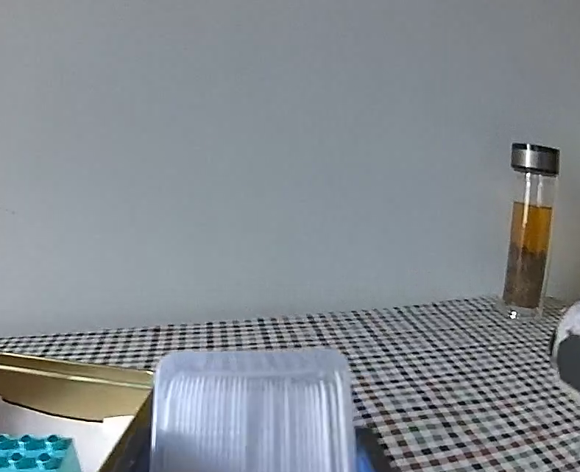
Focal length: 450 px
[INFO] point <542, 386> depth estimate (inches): 13.3
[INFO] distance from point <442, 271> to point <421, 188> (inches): 4.3
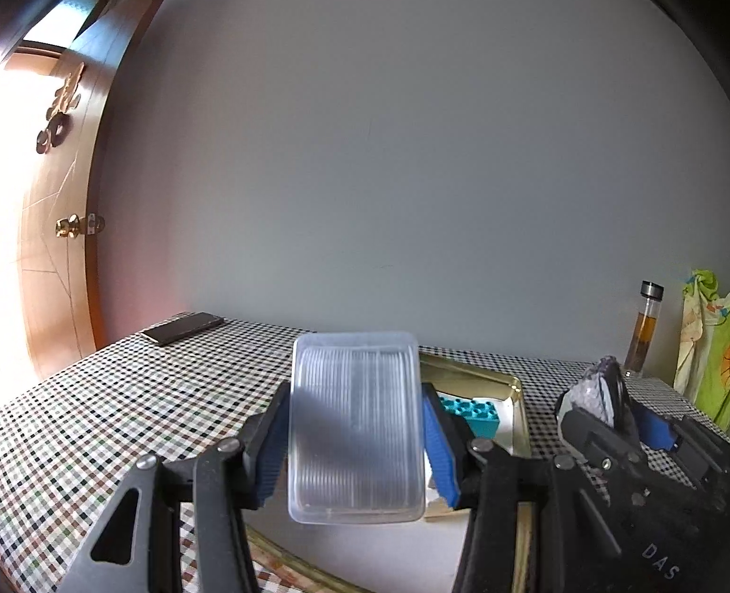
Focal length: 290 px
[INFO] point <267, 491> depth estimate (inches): 2.7
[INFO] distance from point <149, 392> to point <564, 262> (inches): 27.5
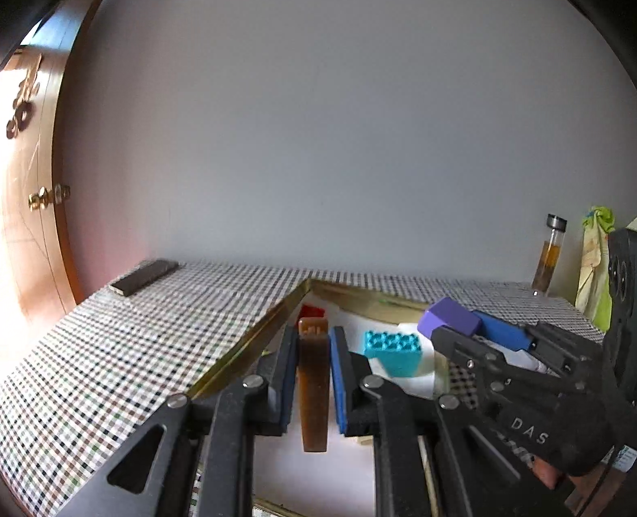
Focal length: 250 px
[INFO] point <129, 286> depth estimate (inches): 14.3
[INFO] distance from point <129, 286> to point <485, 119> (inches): 31.8
